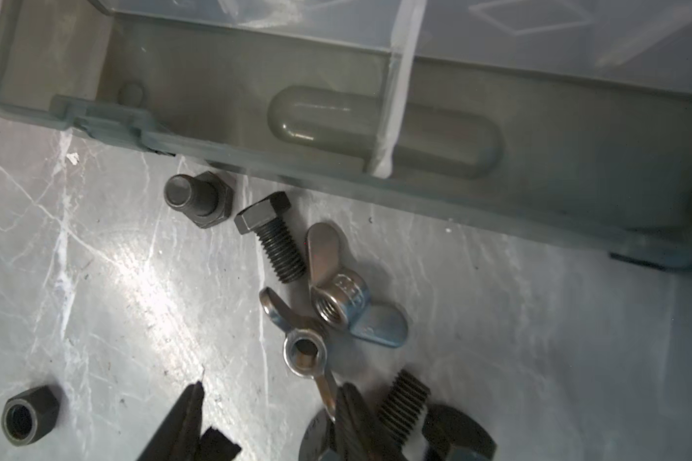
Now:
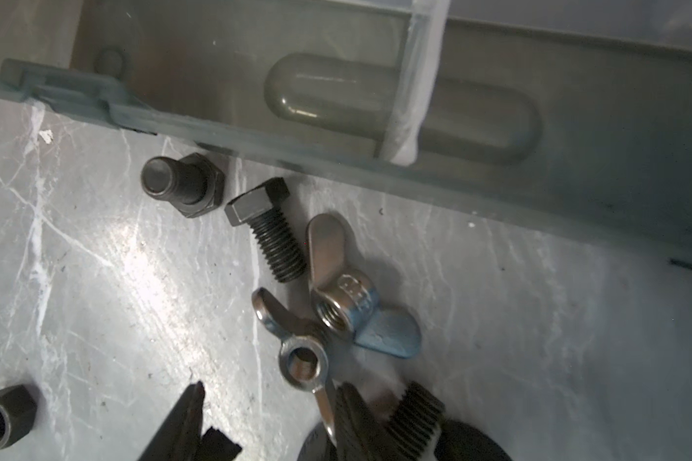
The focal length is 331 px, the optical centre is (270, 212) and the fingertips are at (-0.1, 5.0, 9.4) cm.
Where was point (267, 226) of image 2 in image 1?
[271, 233]
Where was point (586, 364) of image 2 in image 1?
[551, 349]
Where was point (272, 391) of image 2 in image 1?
[277, 383]
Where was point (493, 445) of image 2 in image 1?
[473, 423]
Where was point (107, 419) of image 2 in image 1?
[126, 414]
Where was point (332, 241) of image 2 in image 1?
[328, 245]
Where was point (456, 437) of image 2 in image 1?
[441, 417]
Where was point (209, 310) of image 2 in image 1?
[220, 310]
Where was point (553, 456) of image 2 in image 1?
[527, 433]
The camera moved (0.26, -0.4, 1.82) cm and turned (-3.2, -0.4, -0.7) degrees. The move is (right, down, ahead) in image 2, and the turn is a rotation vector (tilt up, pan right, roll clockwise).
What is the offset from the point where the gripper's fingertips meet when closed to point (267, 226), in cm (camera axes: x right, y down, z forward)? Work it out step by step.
In image 1: (271, 233)
Lens distortion: small
With the camera's turn undone = (271, 233) rotated by (3.2, 0.4, 0.7) degrees = (273, 215)
Disparity in y = 215 - 226 = -11 px
Pixels from centre = 215 - 212 = 3 px
Depth = (focal length * move down - pixels from centre * move ahead) / disparity = (331 * (-0.4) - 3 * 1.82) / (-11) = (-132.4 - 5.46) / (-11) = -137.86 / (-11) = 12.5 cm
Right of the camera = (x - centre x) * depth / focal length = (267 - 270) * 12.5 / 331 = -0.1 cm
Down from the camera = (y - centre y) * depth / focal length = (226 - 212) * 12.5 / 331 = 0.5 cm
From the fingertips = (right, down, depth) - fingertips = (-0.1, 0.5, 12.5) - (-0.1, 5.0, 9.4) = (0.0, -4.5, 3.1) cm
Between the fingers? no
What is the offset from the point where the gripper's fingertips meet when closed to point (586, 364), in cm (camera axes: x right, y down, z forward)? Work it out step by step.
In image 1: (551, 349)
Lens distortion: small
With the camera's turn undone = (551, 349) rotated by (3.2, 0.4, 0.7) degrees = (547, 332)
Disparity in x = 547 - 586 = -39 px
Pixels from centre = 547 - 270 = 277 px
Depth = (focal length * move right - pixels from centre * move ahead) / disparity = (331 * 0.26 - 277 * 1.82) / (-39) = (86.06 - 504.14) / (-39) = -418.08 / (-39) = 10.7 cm
Right of the camera ≈ 10.3 cm
Down from the camera ≈ 4.6 cm
From the fingertips = (right, down, depth) - fingertips = (10.3, 4.6, 10.7) - (-0.1, 5.0, 9.4) = (10.4, -0.4, 1.3) cm
Between the fingers? no
